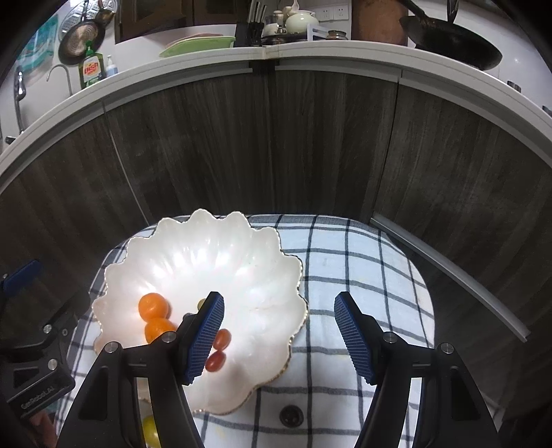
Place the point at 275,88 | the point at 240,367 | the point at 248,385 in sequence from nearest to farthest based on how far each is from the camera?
the point at 248,385, the point at 240,367, the point at 275,88

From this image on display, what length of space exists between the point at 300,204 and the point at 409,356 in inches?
25.77

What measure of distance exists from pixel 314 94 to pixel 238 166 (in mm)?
313

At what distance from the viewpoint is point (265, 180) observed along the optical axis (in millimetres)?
729

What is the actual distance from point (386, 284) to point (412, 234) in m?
0.214

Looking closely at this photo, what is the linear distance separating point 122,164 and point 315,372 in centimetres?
54.4

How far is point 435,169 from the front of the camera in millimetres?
304

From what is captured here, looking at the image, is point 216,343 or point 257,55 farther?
point 257,55

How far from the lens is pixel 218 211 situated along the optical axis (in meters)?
0.660

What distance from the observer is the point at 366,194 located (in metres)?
0.471

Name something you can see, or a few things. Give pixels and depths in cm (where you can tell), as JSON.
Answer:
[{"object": "checked cloth", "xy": [362, 262], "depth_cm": 31.5}, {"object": "white scalloped bowl", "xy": [207, 255], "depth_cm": 31.8}, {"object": "yellow-green citrus fruit", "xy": [150, 431]}]

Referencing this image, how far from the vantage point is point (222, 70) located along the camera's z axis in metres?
0.401

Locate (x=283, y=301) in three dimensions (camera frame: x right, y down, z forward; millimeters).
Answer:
(6, 77, 248)

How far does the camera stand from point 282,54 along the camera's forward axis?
38.4 cm

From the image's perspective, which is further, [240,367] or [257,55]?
[257,55]

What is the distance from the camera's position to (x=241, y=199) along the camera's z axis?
2.294 feet

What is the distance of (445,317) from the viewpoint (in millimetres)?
405

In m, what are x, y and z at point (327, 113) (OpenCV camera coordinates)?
(0.115, -0.288, 0.426)
